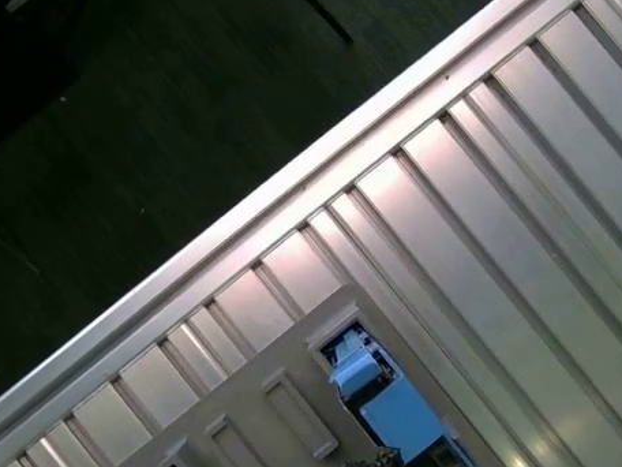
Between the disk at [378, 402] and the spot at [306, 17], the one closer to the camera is the disk at [378, 402].
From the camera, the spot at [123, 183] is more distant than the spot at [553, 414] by 81 centimeters.
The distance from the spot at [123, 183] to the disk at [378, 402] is 105 centimeters.
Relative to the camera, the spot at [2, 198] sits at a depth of 116 centimeters.
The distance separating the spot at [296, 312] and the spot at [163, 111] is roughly 91 centimeters.
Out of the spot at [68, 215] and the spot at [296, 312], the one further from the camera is the spot at [68, 215].
